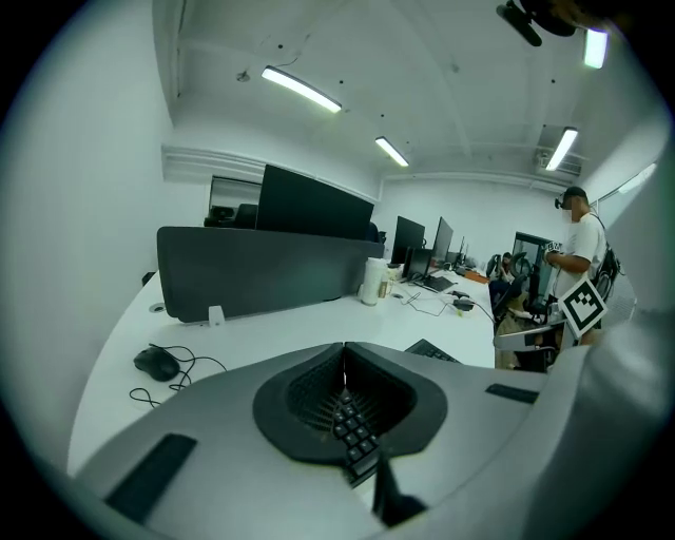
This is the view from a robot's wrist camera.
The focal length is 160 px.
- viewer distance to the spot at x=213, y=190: 2.4 m
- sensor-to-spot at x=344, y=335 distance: 0.4 m
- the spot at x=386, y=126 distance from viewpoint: 2.8 m
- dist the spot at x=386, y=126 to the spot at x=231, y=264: 4.1 m
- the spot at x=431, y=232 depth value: 3.8 m
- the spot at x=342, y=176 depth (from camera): 3.9 m
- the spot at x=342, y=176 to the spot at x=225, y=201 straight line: 2.8 m
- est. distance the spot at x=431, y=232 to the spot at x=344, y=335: 4.3 m
